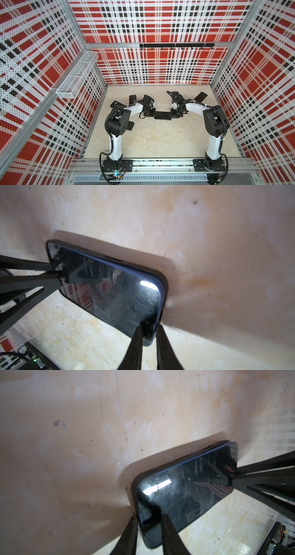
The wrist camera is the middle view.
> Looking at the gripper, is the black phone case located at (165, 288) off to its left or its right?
right
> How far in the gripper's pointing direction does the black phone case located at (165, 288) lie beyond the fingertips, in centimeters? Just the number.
0.6
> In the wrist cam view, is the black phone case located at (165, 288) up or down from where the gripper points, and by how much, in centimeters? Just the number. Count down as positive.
-4.3
